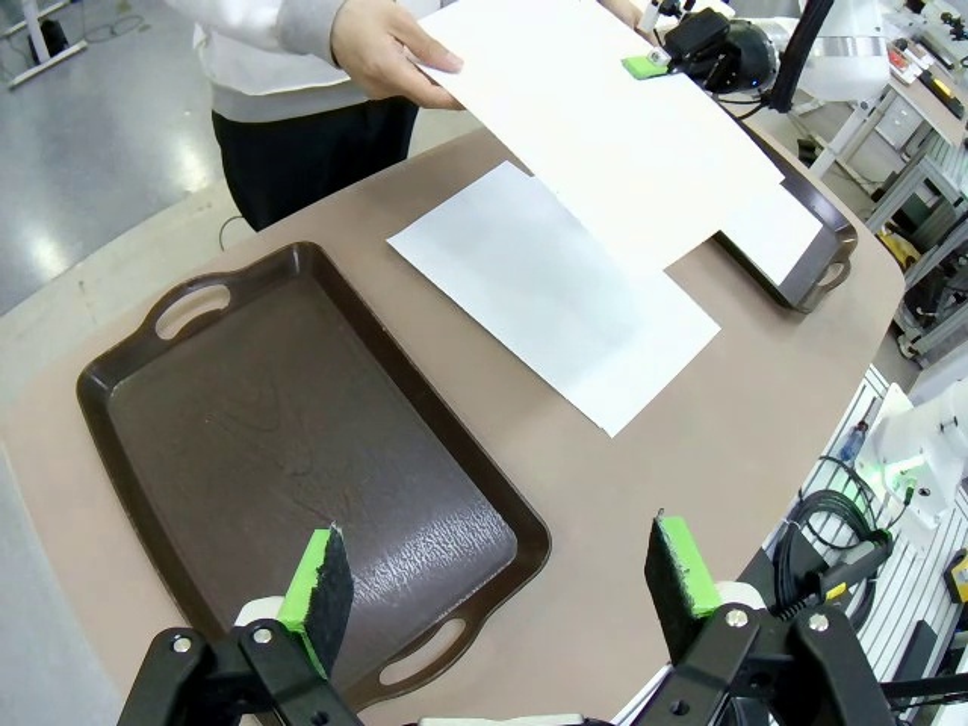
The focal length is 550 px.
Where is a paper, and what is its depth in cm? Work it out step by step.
Position in the image: (502, 248)
Endpoints: (455, 197), (667, 382)
Span in pixels = sqrt((667 - 455)^2 + (382 - 197)^2) = 281 px
Actual span ≈ 31.9 cm
Distance = focal length * actual span / span in pixels = 550 * 31.9 / 281 = 62.4 cm
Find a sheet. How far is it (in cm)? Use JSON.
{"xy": [772, 227], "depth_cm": 70.6}
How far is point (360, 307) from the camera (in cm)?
50.3
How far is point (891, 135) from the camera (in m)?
2.742
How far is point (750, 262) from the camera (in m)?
0.628
